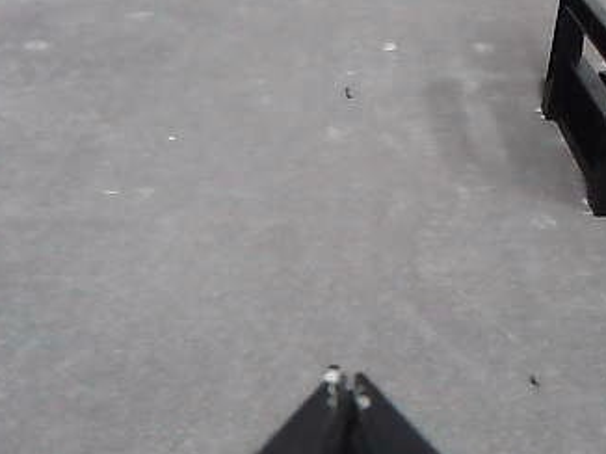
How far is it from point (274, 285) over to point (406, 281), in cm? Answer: 5.5 cm.
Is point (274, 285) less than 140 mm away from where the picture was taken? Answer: No.
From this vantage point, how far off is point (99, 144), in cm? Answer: 45.9 cm.
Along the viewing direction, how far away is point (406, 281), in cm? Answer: 35.1 cm.
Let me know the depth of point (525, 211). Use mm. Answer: 397 mm.
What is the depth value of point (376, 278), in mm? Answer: 354 mm.
